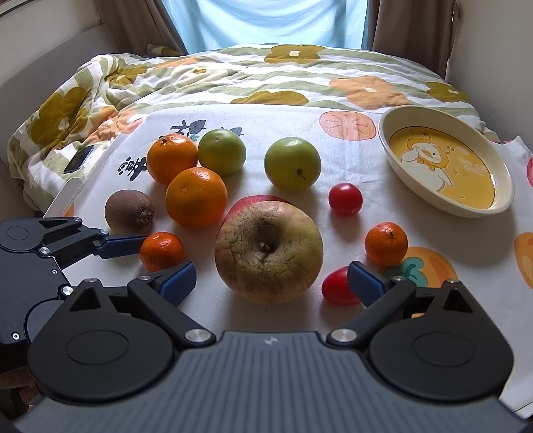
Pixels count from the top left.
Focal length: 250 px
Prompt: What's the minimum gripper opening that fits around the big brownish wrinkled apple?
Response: 68mm.

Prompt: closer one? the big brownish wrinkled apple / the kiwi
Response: The big brownish wrinkled apple.

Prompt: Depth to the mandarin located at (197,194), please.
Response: 199mm.

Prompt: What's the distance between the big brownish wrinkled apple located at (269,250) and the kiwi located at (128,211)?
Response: 143mm.

